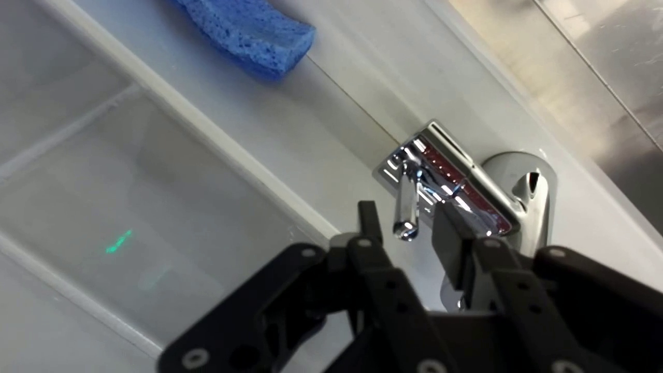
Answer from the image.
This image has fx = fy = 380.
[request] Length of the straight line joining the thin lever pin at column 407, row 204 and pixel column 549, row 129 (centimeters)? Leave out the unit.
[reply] 13.7
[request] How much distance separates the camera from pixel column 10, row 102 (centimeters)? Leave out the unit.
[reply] 18.8
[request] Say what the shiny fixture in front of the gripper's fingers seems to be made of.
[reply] It seems to be made of polished, chrome-like metal.
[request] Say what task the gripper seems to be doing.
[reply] The gripper seems to be reaching for the lever on a shiny fixture.
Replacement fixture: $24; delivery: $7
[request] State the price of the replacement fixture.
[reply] The replacement fixture costs $24.
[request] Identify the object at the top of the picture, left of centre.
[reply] It is a blue sponge.
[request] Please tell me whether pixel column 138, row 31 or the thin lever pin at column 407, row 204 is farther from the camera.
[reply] pixel column 138, row 31
